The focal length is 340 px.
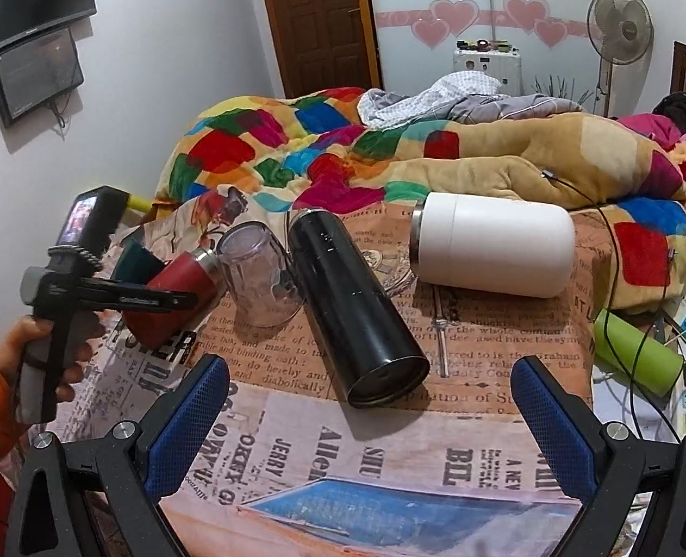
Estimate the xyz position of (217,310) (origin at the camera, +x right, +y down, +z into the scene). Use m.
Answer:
(-0.142, 0.037, 0.360)

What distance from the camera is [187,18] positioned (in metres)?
1.449

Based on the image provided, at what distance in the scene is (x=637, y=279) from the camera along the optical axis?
1.219 ft

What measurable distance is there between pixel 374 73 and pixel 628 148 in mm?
1782

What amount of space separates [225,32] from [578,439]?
2701mm

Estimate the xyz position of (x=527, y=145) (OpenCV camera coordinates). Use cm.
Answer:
(35.5, -25.7, 54.3)

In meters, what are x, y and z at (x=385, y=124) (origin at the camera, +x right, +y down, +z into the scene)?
(0.109, -0.415, 0.837)

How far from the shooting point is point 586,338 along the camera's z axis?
255 millimetres

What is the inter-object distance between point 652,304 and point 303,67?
289.5 centimetres

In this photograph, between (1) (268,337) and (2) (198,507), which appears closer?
(2) (198,507)

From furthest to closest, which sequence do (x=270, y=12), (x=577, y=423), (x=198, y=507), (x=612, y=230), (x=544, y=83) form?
(x=270, y=12), (x=544, y=83), (x=612, y=230), (x=198, y=507), (x=577, y=423)

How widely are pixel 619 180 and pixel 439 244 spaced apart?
483 mm

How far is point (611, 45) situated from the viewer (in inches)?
35.31

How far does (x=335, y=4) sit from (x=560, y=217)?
2734mm

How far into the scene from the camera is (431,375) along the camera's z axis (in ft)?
0.840

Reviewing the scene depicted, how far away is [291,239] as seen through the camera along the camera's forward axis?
33.8 cm

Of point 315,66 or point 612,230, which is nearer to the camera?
point 612,230

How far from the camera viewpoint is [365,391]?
22.5 centimetres

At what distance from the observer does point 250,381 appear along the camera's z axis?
28.9cm

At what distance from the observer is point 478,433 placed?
0.699 feet

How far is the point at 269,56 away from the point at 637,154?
2872 millimetres

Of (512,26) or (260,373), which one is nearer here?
(260,373)

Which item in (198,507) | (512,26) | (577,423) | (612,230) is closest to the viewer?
(577,423)
